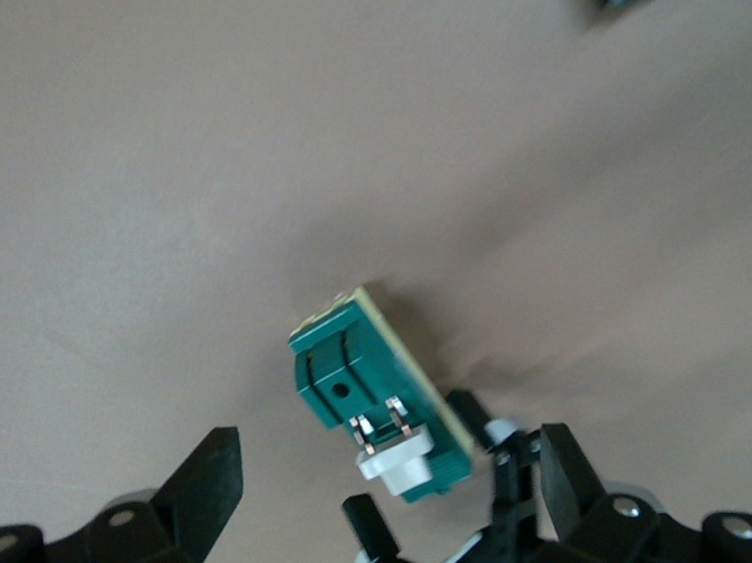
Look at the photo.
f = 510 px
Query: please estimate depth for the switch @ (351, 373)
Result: It's 0.243 m away.
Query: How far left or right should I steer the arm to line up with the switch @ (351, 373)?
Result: Estimate: 0.024 m left.
